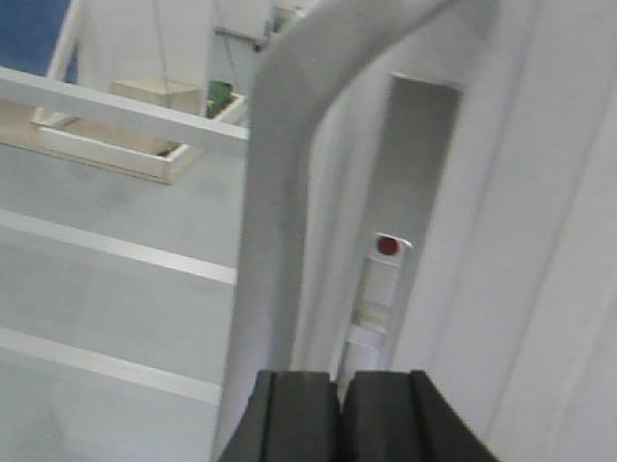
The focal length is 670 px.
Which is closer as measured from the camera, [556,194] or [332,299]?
[556,194]

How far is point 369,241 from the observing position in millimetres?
276

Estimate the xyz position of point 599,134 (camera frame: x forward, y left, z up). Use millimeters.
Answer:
(246, -108, 36)

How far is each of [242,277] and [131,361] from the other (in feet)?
0.368

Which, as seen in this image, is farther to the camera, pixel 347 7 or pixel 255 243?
pixel 255 243

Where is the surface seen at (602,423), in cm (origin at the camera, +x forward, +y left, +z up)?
(30.1, -13.4, -8.8)

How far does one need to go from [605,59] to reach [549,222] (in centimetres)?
6.4

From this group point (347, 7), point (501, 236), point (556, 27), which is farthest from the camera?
point (501, 236)

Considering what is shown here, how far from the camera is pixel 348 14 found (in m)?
0.206

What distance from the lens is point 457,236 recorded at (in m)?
0.268

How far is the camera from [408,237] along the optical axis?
272 mm

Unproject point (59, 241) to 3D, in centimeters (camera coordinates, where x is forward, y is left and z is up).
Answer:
(31.5, 11.4, -0.5)

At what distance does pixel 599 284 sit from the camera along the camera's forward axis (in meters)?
0.275

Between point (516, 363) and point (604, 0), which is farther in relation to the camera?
point (516, 363)

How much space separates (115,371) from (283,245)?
0.138 metres

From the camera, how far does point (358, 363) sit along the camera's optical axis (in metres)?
0.302

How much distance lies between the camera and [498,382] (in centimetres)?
29.1

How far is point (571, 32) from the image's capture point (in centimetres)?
23.1

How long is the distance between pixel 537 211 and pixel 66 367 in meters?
0.226

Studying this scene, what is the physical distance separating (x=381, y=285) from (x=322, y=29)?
0.384 ft

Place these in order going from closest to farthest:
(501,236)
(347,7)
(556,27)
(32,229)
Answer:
(347,7), (556,27), (501,236), (32,229)

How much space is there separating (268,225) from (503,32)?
107 mm

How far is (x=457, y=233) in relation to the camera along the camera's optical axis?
267 millimetres
